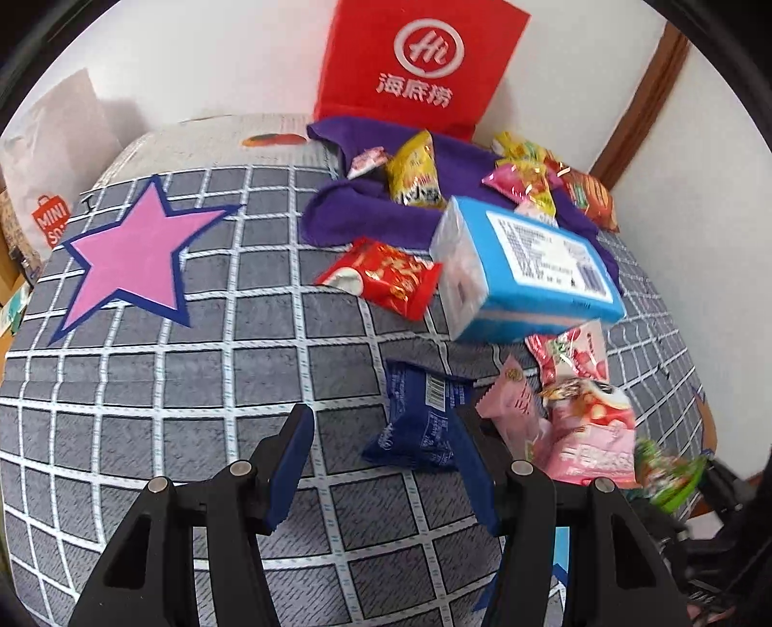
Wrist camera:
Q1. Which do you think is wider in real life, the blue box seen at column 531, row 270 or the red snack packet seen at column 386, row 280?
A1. The blue box

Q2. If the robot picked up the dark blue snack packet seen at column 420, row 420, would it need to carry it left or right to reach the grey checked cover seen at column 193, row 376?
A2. Left

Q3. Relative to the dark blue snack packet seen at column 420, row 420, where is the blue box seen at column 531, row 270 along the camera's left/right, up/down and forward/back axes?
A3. Right 7.4 centimeters, up 8.1 centimeters, forward 2.7 centimeters

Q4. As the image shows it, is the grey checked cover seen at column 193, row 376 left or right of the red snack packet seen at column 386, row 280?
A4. Left

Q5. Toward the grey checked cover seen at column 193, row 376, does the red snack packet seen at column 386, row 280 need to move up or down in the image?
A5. Down

